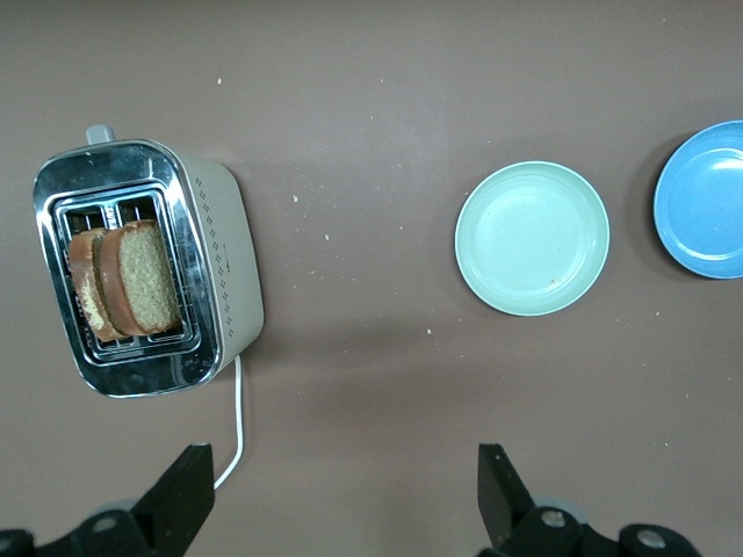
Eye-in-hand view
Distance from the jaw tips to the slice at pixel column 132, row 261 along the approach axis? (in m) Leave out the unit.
0.244
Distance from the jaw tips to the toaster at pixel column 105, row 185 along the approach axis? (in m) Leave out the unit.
0.267
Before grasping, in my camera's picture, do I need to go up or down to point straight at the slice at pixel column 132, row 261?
up
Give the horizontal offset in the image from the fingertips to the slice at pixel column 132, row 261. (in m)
0.208 to the left
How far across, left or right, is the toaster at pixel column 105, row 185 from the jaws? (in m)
0.244 to the left
